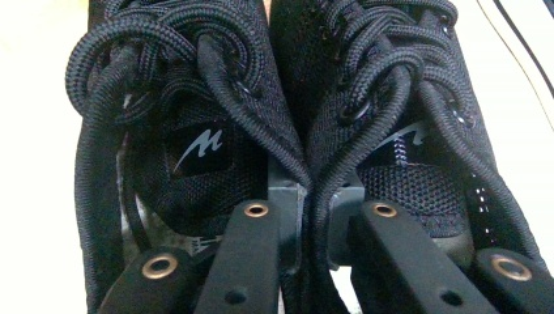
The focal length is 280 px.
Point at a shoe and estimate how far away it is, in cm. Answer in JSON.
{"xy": [174, 85], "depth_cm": 9.4}
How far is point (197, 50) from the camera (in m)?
0.089
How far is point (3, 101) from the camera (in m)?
0.169
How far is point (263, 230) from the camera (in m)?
0.068
